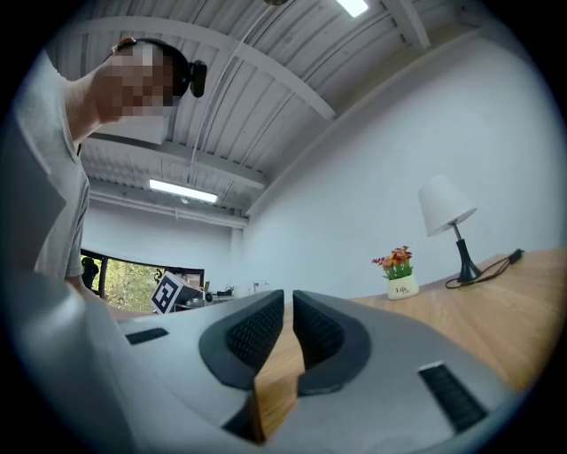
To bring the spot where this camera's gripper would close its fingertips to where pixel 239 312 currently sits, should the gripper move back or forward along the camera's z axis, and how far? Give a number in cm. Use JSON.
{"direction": "back", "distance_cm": 4.7}

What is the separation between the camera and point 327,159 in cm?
159.1

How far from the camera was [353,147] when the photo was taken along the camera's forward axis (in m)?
1.283

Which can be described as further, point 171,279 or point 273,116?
point 273,116

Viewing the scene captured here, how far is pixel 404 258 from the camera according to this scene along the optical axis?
39.5 cm

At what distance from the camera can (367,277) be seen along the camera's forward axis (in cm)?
102.2

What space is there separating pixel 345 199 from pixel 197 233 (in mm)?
3580

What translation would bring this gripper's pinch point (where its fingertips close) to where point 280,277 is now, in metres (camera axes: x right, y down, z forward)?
(-0.050, 0.777, 1.872)

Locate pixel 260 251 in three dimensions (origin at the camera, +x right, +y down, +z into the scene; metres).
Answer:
(-0.487, 0.547, 2.644)

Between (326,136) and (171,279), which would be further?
(326,136)

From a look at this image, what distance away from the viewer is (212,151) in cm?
204.0

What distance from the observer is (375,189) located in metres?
1.074

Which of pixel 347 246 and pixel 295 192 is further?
pixel 295 192

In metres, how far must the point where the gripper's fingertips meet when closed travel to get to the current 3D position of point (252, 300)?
0.032

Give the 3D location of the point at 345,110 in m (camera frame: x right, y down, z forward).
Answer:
(0.771, -1.421, 1.276)

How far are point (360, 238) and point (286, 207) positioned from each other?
1.280m

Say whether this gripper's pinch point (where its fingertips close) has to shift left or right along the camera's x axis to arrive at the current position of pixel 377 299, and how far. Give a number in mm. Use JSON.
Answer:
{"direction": "right", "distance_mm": 421}

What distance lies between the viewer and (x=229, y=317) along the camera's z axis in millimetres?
54

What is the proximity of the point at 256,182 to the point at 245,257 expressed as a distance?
5.880 feet

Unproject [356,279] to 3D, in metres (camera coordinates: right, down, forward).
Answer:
(0.670, 0.513, 1.096)

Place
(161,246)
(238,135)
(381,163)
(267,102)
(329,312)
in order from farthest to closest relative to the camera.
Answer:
(161,246)
(238,135)
(267,102)
(381,163)
(329,312)

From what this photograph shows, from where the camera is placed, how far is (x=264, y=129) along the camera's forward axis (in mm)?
1806

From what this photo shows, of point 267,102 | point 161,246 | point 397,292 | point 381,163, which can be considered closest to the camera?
point 397,292

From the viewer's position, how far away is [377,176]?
1055 millimetres

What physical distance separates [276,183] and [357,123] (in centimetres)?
163.4

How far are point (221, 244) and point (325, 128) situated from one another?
3.588 metres

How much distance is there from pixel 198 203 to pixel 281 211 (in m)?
2.466
